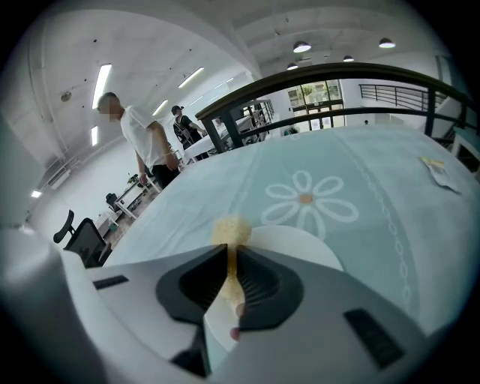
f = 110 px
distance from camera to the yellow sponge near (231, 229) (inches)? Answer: about 4.6 inches
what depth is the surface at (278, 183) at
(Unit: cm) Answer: about 22.9 centimetres
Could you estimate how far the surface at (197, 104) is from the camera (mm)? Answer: about 4103 millimetres
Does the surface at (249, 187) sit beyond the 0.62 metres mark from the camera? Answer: no
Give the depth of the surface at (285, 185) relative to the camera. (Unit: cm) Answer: about 21.7 centimetres
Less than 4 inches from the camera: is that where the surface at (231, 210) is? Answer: no
